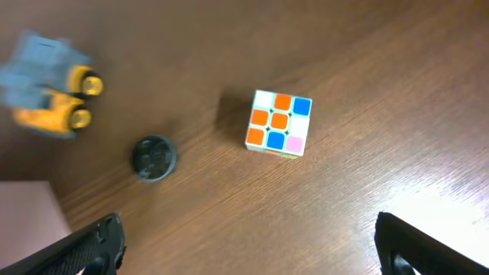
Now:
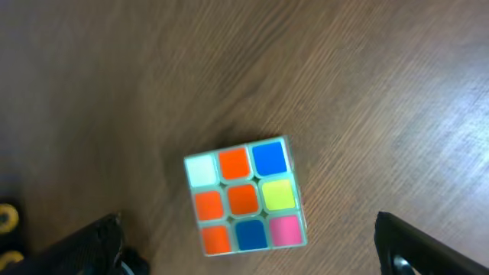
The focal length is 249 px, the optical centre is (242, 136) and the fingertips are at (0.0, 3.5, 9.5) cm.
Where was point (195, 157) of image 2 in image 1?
[263, 91]
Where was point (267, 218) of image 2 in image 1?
[288, 135]
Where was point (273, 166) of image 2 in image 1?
[301, 110]
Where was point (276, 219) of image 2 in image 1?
[292, 137]
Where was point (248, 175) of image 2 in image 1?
[287, 110]
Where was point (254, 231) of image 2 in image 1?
[278, 139]
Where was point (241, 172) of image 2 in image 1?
[284, 107]
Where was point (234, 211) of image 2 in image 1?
[272, 125]
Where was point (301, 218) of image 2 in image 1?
[305, 141]
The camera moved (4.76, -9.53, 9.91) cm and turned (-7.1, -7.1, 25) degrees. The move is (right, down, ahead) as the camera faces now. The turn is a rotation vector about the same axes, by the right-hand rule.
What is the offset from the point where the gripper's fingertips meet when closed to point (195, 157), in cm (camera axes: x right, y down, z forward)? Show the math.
In image 1: (263, 91)
Lens distortion: small
Corrected for the turn = (263, 91) rotated by (7.1, 7.1, -25) degrees = (266, 47)
Disparity in y = 47 - 157 = -110 px
Pixels from centre = 47 - 136 = -89 px
Depth = (focal length * move down - pixels from centre * move ahead) / disparity = (249 * (-9.53) - (-89) * 9.91) / (-110) = (-2372.97 - (-881.99)) / (-110) = -1490.98 / (-110) = 13.6 cm
Right of the camera = (x - centre x) * depth / focal length = (195 - 242) * 13.6 / 249 = -2.6 cm
Down from the camera = (y - centre y) * depth / focal length = (157 - 136) * 13.6 / 249 = 1.1 cm
Offset = (right, down, depth) - fingertips = (-2.6, 1.1, 13.6) - (0.0, 3.5, 9.5) = (-2.6, -2.4, 4.1) cm
Would the fingertips close on that exact spot? no
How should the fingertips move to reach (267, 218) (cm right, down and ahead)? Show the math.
In image 1: (288, 135)
Lens distortion: small
Corrected for the turn = (288, 135) rotated by (7.1, 7.1, -25) degrees = (309, 77)
Disparity in y = 77 - 218 = -141 px
Pixels from centre = 77 - 136 = -59 px
Depth = (focal length * move down - pixels from centre * move ahead) / disparity = (249 * (-9.53) - (-59) * 9.91) / (-141) = (-2372.97 - (-584.69)) / (-141) = -1788.28 / (-141) = 12.7 cm
Right of the camera = (x - centre x) * depth / focal length = (267 - 242) * 12.7 / 249 = 1.3 cm
Down from the camera = (y - centre y) * depth / focal length = (218 - 136) * 12.7 / 249 = 4.2 cm
Offset = (right, down, depth) - fingertips = (1.3, 4.2, 12.7) - (0.0, 3.5, 9.5) = (1.3, 0.7, 3.2) cm
Would the fingertips close on that exact spot? no
